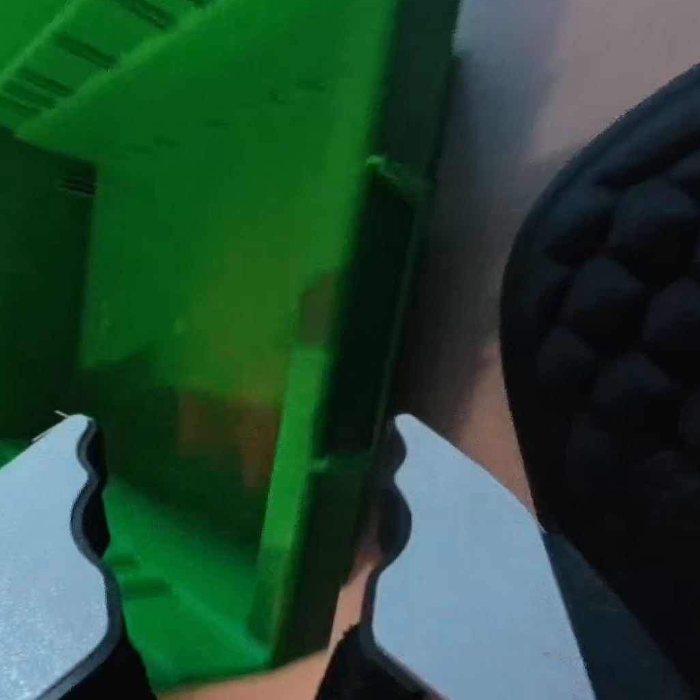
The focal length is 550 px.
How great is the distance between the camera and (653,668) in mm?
70

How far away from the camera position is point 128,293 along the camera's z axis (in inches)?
12.60

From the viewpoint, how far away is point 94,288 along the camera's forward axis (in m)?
0.350

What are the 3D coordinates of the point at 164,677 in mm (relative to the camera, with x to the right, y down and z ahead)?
(-48, 84, 123)

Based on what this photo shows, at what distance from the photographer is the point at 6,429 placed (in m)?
0.331

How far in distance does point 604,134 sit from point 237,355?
0.498 ft

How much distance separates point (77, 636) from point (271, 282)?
0.187m

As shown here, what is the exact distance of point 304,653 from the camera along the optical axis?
0.151 metres

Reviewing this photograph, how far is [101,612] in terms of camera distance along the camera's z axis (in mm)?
65

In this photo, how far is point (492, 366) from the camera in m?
0.173

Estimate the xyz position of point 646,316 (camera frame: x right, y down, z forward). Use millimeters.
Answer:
(60, -5, 134)

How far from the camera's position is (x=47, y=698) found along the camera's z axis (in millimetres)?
52

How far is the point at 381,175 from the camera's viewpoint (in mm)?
150

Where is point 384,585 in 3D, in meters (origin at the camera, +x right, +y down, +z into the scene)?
(0.005, 0.034, 0.077)
